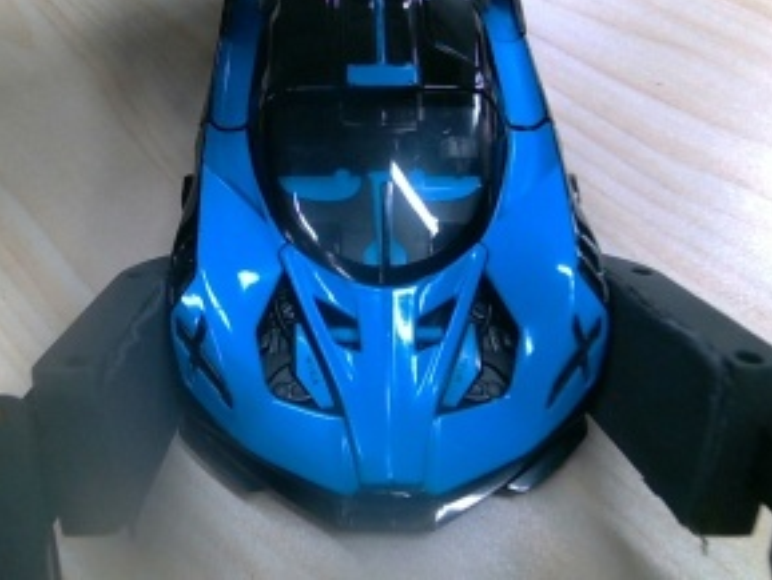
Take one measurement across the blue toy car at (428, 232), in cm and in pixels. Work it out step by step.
Real size ≈ 5.6 cm
Edges: (180, 232), (589, 232)
Apparent size = 589 - 180 = 409 px
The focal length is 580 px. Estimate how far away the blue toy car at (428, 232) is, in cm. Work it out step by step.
Depth = focal length × real size / apparent size = 580 × 5.6 / 409 = 7.9 cm
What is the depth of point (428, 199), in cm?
7.7
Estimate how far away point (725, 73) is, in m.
0.142
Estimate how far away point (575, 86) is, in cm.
14.0
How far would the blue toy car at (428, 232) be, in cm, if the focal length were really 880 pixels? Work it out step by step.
Depth = focal length × real size / apparent size = 880 × 5.6 / 409 = 12.0 cm
